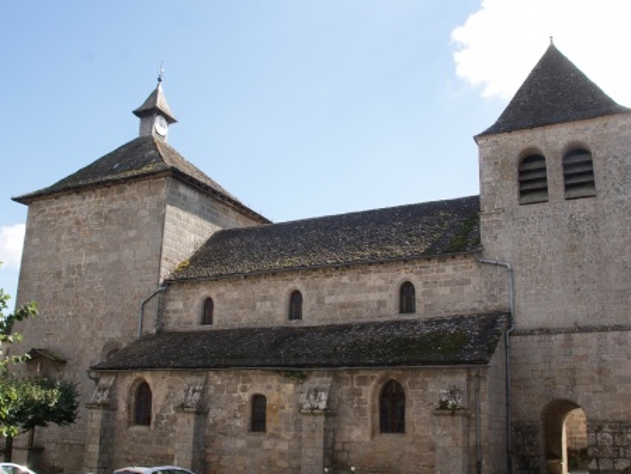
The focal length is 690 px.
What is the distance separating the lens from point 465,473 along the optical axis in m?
16.2

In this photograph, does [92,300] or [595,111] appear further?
[92,300]

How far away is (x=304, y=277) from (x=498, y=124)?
7894 millimetres

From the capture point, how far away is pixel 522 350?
18862 mm

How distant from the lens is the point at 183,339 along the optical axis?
23.4 metres

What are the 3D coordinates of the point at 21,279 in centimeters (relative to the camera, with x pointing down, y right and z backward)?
(172, -1201, -2819)

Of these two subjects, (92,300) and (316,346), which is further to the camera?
(92,300)

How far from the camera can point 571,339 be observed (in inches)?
728

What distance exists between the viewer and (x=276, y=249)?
2474 cm

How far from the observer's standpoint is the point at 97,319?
2581 cm

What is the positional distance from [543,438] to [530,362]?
199 centimetres

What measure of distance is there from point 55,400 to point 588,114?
18.7 m

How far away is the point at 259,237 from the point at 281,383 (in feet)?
26.4

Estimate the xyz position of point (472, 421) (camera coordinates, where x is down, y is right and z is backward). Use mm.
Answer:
(4508, 3853, -16824)

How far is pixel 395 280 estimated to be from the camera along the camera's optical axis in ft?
69.7

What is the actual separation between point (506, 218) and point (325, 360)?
22.4 feet

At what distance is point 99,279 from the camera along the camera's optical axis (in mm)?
26371

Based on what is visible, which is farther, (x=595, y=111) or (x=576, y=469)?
(x=576, y=469)

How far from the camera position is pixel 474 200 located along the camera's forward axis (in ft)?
76.8

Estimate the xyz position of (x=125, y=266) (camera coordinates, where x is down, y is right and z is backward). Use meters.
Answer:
(1.12, -7.16, -26.01)

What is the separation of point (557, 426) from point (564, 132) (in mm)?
8669
